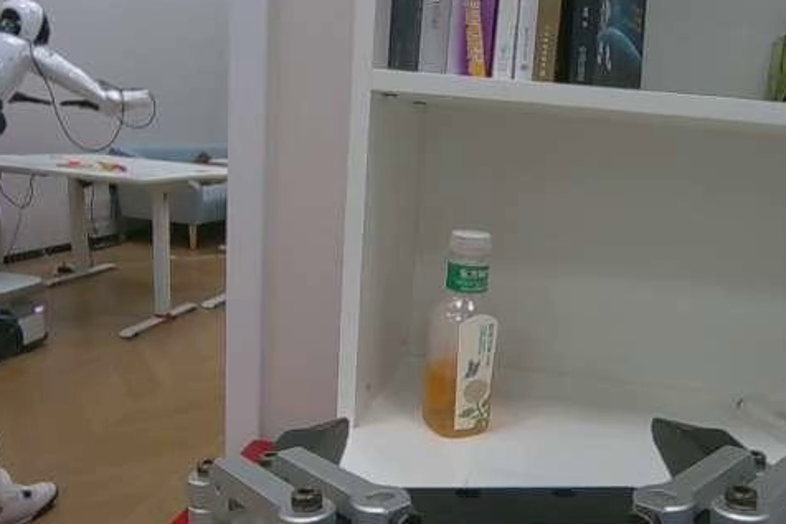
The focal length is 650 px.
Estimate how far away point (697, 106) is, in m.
0.52
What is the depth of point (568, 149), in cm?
79.8
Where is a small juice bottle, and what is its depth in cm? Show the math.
Location: (463, 331)
Endpoints: (455, 437), (469, 229)
Size in pixels = √((469 - 455)² + (437 - 229)²) = 208 px
Real size ≈ 20.6 cm
Distance = focal length · real size / size in pixels = 650 · 20.6 / 208 = 64.4 cm
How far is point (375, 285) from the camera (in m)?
0.68
